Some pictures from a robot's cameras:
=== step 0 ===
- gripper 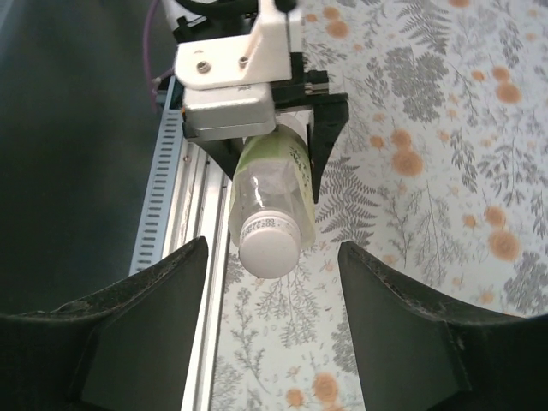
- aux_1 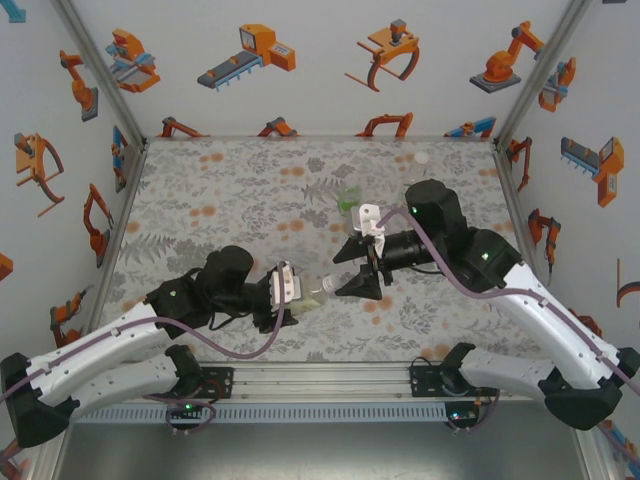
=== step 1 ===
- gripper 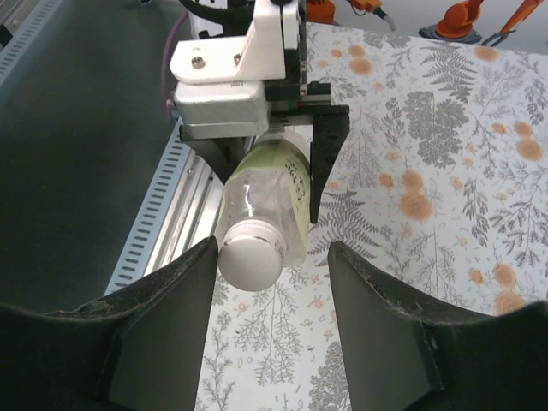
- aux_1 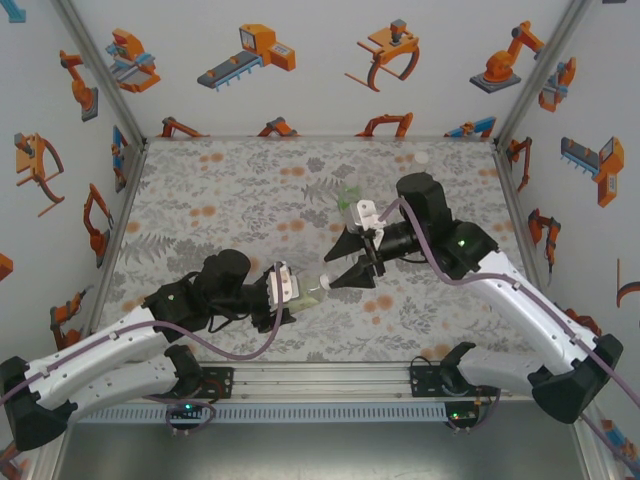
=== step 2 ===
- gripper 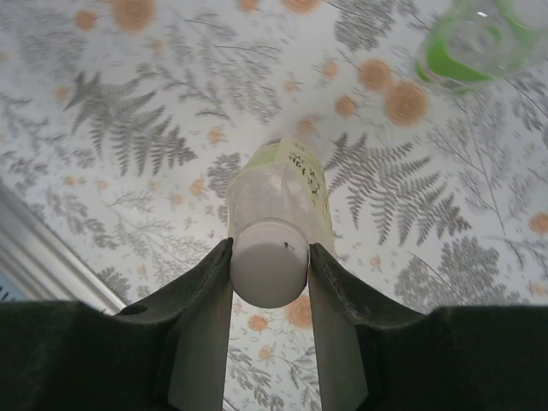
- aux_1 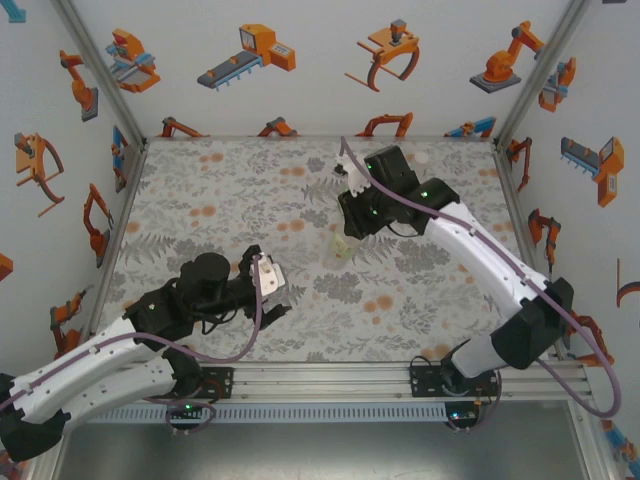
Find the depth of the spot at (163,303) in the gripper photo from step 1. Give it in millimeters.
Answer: 82mm.
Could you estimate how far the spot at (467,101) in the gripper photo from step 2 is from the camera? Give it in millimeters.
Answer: 315mm.
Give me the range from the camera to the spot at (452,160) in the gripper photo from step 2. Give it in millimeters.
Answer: 324mm.
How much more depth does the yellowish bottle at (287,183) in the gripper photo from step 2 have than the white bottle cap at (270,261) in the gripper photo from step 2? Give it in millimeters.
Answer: 35mm.
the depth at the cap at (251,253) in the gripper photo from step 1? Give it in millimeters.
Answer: 147mm.
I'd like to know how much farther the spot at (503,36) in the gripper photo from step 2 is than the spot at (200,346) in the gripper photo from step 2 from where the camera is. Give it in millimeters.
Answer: 138mm.
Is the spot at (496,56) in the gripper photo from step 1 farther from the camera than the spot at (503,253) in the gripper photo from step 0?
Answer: Yes.
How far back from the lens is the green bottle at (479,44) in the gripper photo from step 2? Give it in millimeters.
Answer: 215mm.
